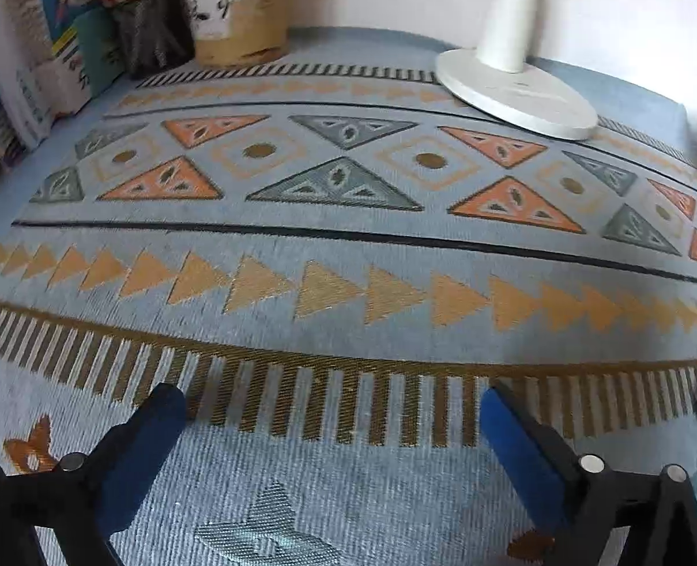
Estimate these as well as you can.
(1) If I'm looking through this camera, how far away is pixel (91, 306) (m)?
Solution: 0.128 m from the camera.
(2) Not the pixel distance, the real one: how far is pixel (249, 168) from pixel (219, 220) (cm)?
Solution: Best guess: 4.1 cm.
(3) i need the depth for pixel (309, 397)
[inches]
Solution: Roughly 4.5 in.
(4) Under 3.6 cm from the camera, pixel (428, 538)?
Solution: No
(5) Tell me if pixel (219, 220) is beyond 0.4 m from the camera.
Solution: No
